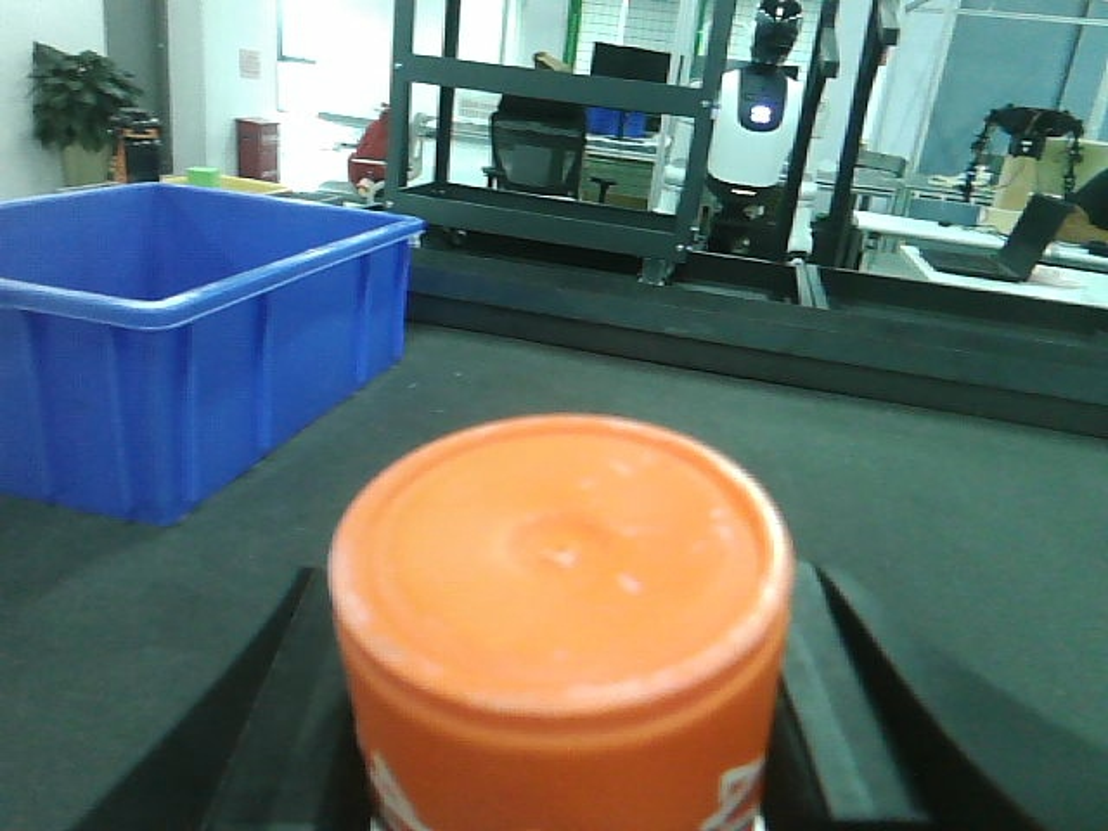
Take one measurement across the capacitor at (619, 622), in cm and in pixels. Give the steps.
Physical size ≈ 4.2 cm
Edge pixels: (334, 622), (788, 622)
Size in the image = 788 - 334 = 454 px
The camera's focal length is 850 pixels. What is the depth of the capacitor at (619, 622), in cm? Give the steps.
Depth = focal length × physical size / size in the image = 850 × 4.2 / 454 = 7.9 cm
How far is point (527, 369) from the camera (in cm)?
104.9
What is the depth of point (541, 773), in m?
0.07
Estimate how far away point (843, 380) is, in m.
1.05
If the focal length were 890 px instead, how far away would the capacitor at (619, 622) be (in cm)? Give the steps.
Depth = focal length × physical size / size in the image = 890 × 4.2 / 454 = 8.2 cm
